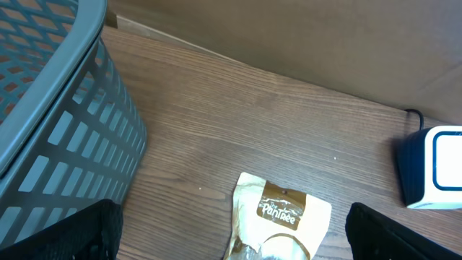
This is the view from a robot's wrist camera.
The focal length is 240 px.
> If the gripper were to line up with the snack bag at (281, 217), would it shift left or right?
Going by the photo, right.
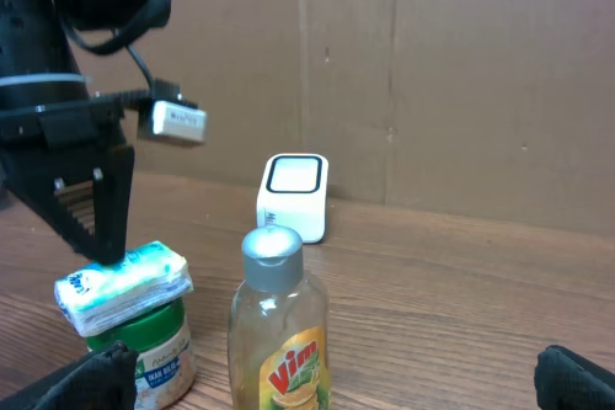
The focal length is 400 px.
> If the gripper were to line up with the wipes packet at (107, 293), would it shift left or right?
Going by the photo, left.
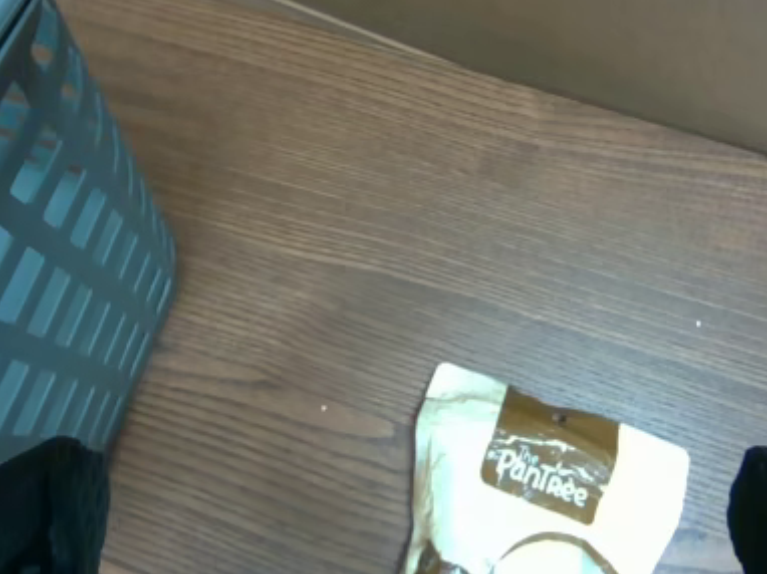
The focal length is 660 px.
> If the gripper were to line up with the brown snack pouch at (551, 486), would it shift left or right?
Going by the photo, right.
